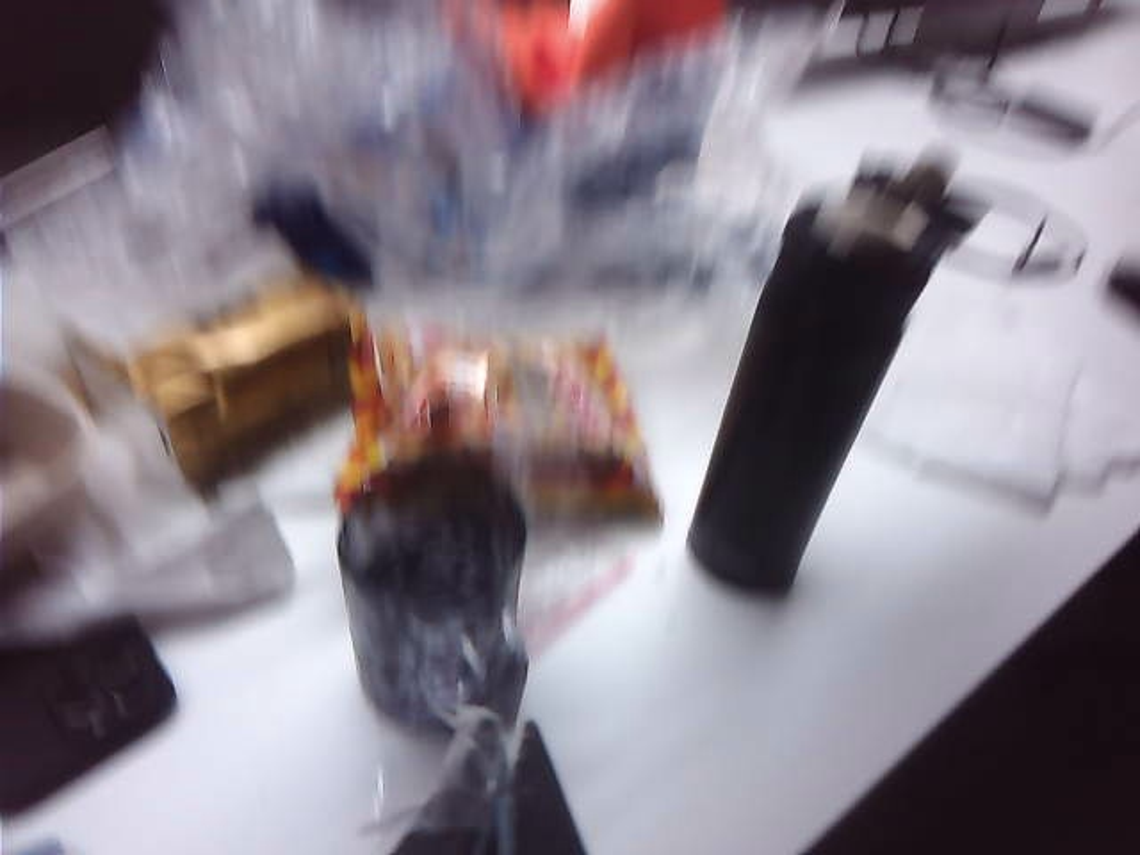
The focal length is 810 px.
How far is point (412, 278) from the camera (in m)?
0.546
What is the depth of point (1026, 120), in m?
1.046
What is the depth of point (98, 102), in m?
0.606
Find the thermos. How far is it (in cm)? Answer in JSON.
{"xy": [802, 410], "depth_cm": 35.9}
